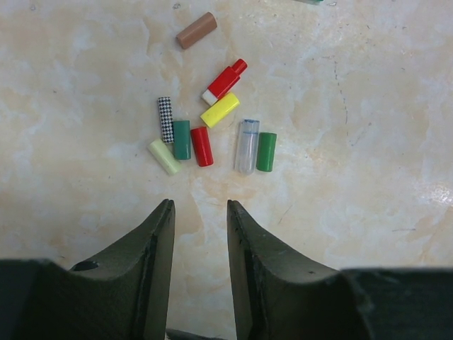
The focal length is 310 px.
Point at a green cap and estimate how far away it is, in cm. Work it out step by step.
Pixel: (267, 142)
Edge pixels: (264, 171), (268, 133)
Span in pixels = √((268 − 264)² + (171 − 133)²) = 38 px
Actual span ≈ 3.0 cm
Depth = focal length × actual span ÷ span in pixels = 310 × 3.0 ÷ 38 = 24.5 cm
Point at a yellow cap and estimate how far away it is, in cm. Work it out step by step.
Pixel: (221, 109)
Edge pixels: (205, 122), (235, 97)
Span in pixels = √((235 − 205)² + (122 − 97)²) = 39 px
Actual span ≈ 3.0 cm
Depth = focal length × actual span ÷ span in pixels = 310 × 3.0 ÷ 39 = 23.8 cm
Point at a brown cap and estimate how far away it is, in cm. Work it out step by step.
Pixel: (198, 30)
Edge pixels: (180, 43), (214, 18)
Span in pixels = √((214 − 180)² + (43 − 18)²) = 42 px
Actual span ≈ 3.1 cm
Depth = focal length × actual span ÷ span in pixels = 310 × 3.1 ÷ 42 = 22.9 cm
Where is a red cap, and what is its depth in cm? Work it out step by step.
Pixel: (200, 139)
Edge pixels: (198, 127), (205, 165)
Span in pixels = √((205 − 198)² + (165 − 127)²) = 39 px
Actual span ≈ 3.0 cm
Depth = focal length × actual span ÷ span in pixels = 310 × 3.0 ÷ 39 = 23.8 cm
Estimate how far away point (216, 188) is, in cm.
25.2
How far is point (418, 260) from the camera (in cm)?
26.3
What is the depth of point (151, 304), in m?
0.08
